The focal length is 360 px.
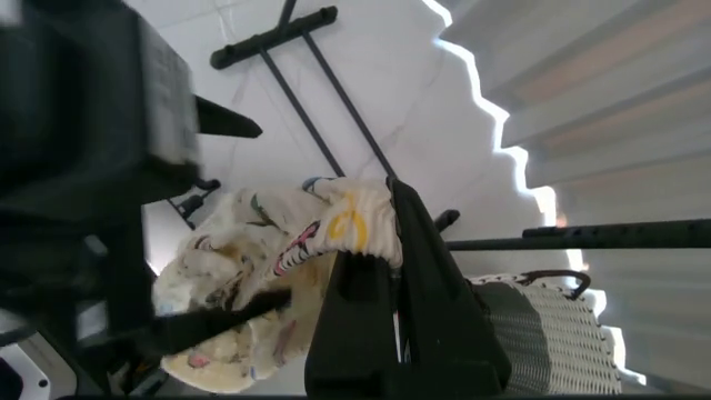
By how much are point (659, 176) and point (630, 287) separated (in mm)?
477

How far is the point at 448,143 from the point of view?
1.189 metres

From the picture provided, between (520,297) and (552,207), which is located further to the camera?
(552,207)

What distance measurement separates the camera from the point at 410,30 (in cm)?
118.5

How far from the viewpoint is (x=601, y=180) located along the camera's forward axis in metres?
1.085

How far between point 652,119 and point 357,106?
0.776 m

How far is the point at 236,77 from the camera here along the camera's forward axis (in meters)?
0.948

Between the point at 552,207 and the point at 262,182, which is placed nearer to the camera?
the point at 262,182

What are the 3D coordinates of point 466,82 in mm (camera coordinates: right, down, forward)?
(403, -414, 1247)

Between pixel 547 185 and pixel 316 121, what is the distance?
32.49 inches

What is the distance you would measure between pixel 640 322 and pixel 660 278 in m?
0.252

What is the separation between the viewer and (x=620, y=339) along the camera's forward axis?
1382 mm

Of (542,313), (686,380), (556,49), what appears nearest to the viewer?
(542,313)

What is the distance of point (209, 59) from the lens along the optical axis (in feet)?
3.041

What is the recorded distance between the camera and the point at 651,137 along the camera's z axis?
914 mm

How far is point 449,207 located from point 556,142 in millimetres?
399

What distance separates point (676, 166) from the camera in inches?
35.66

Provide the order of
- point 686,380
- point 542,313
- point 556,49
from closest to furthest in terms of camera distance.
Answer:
1. point 542,313
2. point 556,49
3. point 686,380

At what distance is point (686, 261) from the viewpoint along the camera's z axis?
103.4 cm

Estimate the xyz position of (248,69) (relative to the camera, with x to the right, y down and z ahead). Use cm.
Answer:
(-27.5, -35.4, 96.2)

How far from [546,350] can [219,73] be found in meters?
1.072

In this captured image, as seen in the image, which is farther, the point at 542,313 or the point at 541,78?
the point at 541,78

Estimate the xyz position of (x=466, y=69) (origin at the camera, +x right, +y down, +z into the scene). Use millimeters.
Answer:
(406, -463, 1255)
